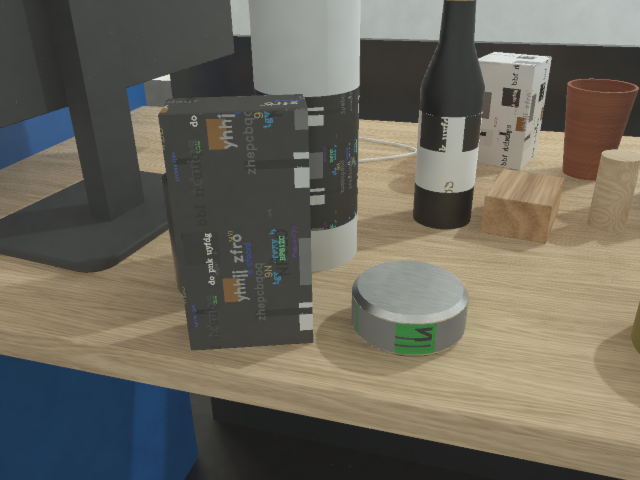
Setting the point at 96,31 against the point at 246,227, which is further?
the point at 96,31

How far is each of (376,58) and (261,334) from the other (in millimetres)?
762

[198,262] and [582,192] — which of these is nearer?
[198,262]

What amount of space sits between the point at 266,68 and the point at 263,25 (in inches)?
1.24

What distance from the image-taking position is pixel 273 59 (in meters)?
0.45

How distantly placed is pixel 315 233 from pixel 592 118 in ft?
1.25

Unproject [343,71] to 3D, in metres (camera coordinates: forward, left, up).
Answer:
(0.457, -0.018, 0.131)

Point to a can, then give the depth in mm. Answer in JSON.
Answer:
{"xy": [409, 308], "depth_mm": 407}

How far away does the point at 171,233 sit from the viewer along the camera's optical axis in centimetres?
47.2

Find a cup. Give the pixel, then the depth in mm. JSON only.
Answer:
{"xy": [594, 123], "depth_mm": 677}

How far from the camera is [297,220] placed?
0.39 meters

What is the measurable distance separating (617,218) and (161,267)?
1.444 ft

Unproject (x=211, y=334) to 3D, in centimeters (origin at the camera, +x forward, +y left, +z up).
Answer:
(41.9, 7.7, -6.7)

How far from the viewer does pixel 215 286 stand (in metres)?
0.40

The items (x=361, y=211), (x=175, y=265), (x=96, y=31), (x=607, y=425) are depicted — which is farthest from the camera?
(x=361, y=211)

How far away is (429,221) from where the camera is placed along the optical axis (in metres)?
0.60

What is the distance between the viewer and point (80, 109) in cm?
55.4

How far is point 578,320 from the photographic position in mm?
451

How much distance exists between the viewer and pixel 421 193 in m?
0.59
